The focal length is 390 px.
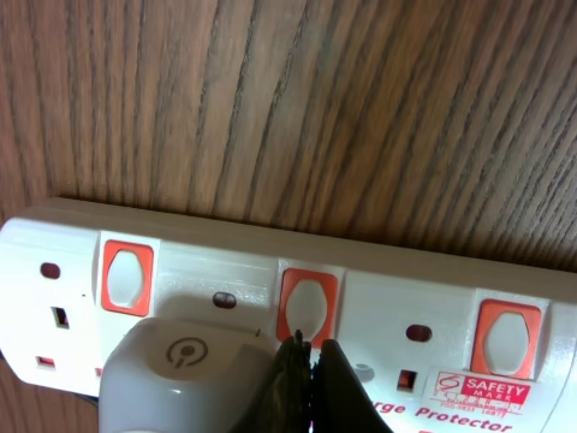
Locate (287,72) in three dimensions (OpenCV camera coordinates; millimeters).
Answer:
(0, -39, 107)

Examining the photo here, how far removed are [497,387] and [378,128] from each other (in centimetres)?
8.0

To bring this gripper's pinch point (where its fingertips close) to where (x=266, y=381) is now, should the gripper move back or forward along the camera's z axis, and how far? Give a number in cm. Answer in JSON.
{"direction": "back", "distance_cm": 2.2}

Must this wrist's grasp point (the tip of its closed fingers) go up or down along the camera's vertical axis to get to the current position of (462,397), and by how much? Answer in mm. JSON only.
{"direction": "down", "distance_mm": 17}

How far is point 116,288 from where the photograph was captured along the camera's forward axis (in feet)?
0.39

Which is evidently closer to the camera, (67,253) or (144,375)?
(144,375)

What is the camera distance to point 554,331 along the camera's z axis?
0.322ft

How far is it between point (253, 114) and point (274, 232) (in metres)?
0.04

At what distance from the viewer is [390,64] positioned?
0.329 ft

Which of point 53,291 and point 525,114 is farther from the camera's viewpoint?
point 53,291

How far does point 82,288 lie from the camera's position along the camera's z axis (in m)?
0.12

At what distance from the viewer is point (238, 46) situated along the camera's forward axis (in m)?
0.11

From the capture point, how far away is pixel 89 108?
0.12 m

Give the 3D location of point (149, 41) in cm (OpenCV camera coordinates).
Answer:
(-3.9, -4.9, 11.2)

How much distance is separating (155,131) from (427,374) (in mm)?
108

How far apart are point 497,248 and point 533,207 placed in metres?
0.02

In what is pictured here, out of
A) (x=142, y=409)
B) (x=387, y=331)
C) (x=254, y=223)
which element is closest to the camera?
(x=142, y=409)

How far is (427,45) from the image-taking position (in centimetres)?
9.6

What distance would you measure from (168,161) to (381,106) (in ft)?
0.22

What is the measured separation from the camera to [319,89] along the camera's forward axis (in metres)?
0.11

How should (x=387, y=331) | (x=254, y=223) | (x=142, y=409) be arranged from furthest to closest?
(x=254, y=223)
(x=387, y=331)
(x=142, y=409)

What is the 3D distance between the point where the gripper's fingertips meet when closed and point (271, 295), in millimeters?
24

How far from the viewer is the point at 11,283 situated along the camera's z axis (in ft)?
0.42

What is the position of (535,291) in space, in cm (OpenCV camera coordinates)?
(6.7, 2.0, 10.0)

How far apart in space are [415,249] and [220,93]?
2.95 inches

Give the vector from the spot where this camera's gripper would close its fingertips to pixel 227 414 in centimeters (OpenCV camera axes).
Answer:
(-2.0, 0.8, -1.0)

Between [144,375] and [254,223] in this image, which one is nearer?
[144,375]
